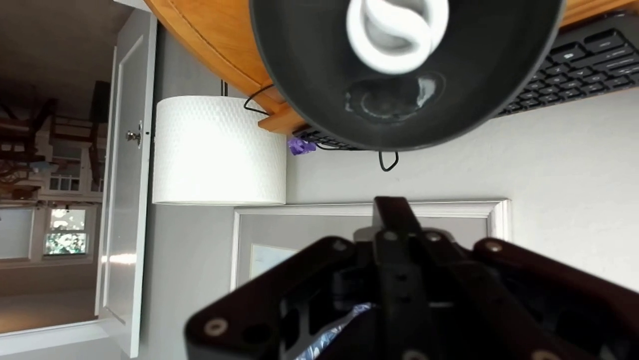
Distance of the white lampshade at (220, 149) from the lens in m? 0.8
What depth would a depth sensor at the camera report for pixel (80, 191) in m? 5.7
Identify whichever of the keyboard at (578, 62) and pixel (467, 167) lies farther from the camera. pixel (467, 167)
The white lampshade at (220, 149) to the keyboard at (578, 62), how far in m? 0.7
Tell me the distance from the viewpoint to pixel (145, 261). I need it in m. 2.0
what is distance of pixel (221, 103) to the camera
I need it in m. 0.8
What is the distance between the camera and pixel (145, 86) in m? 2.2
